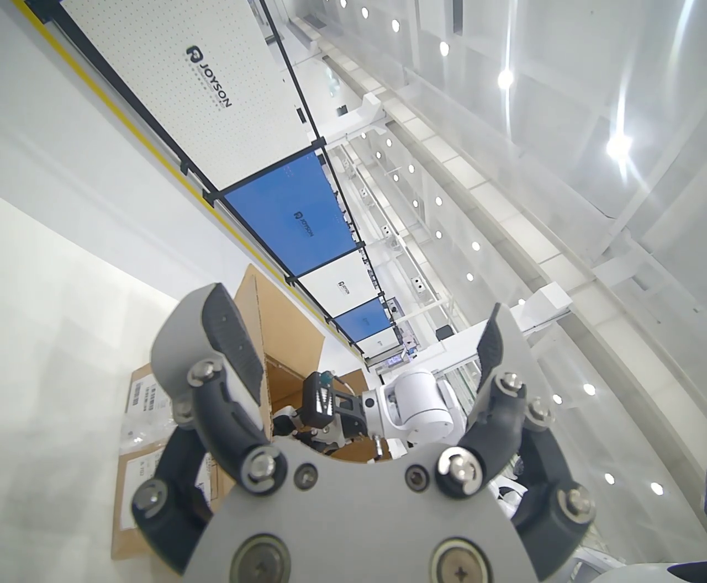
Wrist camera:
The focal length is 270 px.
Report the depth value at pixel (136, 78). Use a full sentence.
Pixel (136, 78) has a depth from the camera of 152 centimeters.
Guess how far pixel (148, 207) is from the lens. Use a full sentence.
Relative to the camera, pixel (148, 207) sits at a depth of 153 centimeters.
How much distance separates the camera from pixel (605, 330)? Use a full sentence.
From the look of it, pixel (605, 330) is 414 centimeters from the camera.
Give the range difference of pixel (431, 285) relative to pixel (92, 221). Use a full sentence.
Depth-wise, pixel (431, 285) exceeds pixel (92, 221) by 624 centimeters.
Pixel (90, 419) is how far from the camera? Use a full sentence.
The distance from the camera to pixel (90, 419) is 30 centimeters.
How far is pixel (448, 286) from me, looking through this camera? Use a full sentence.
Pixel (448, 286) is at a depth of 723 centimeters.
